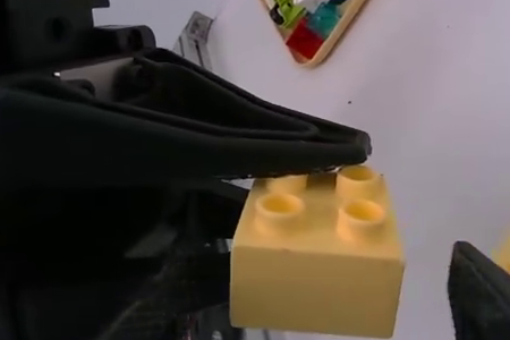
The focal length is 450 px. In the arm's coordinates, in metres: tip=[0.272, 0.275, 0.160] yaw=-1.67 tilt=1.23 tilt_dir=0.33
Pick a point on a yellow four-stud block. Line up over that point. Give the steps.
Yellow four-stud block: pixel (315, 291)
Where the gripper would land: (319, 269)
Error right in the image ≈ 0.007 m
Error up in the image ≈ -0.006 m
Image right, in the arm's axes = (cos(yaw), sin(yaw)) = (cos(-1.67), sin(-1.67)) = (-0.099, -0.995)
Image up, in the arm's axes = (-sin(yaw), cos(yaw)) = (0.995, -0.099)
Move = error right × image right + error up × image up = 0.007 × (-0.099, -0.995) + (-0.006) × (0.995, -0.099) = (-0.007, -0.006) m
Target = tip + move = (0.272, 0.275) + (-0.007, -0.006) = (0.265, 0.269) m
Length of the move = √((-0.007)² + (-0.006)²) = 0.009 m
Already lined up (within 0.02 m)? 0.009 < 0.02, so yes
